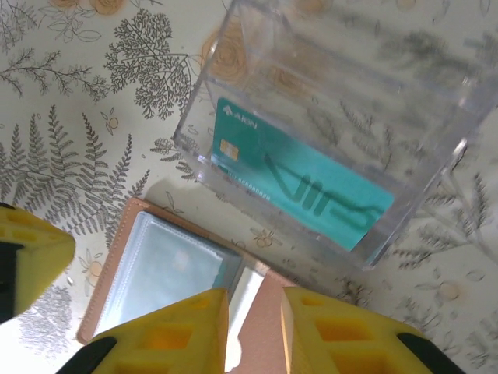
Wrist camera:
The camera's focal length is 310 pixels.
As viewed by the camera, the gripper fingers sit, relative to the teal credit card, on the left.
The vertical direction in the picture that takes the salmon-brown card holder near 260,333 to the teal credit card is up.
